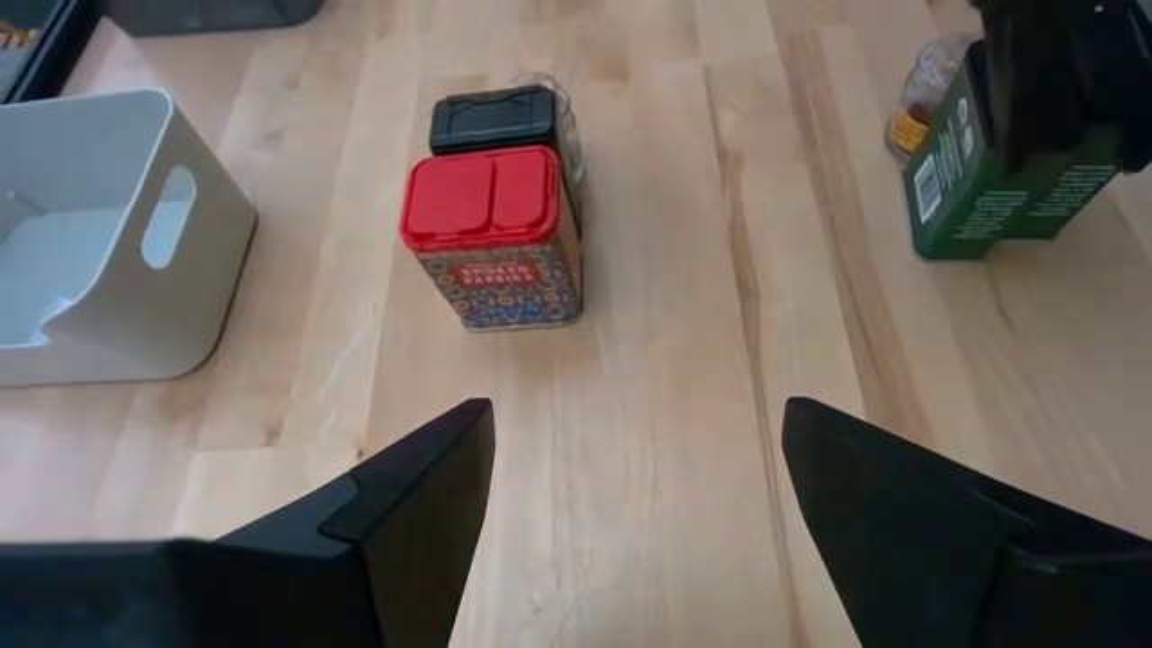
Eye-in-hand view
**Question:** The dark grey boxy tin at (495,119) — real length?
(A) 57 millimeters (B) 37 millimeters
**Answer:** A

**Question:** Work out how far the red-lidded boxy spice tin at (494,238) is from the dark grey boxy tin at (495,119).
(A) 60 millimeters (B) 183 millimeters (C) 105 millimeters (D) 35 millimeters
**Answer:** A

